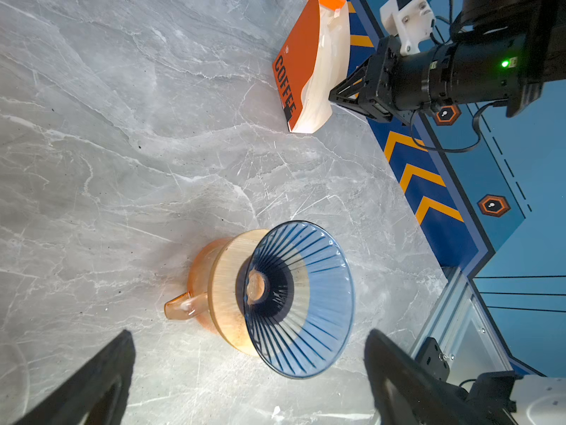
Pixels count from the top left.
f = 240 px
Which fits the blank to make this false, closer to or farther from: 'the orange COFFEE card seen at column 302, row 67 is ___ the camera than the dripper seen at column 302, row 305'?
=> closer to
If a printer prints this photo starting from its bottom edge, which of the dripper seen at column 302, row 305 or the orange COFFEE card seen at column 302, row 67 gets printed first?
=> the dripper
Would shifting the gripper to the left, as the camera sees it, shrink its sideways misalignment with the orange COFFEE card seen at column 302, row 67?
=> no
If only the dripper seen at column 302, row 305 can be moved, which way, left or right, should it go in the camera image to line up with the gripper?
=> left
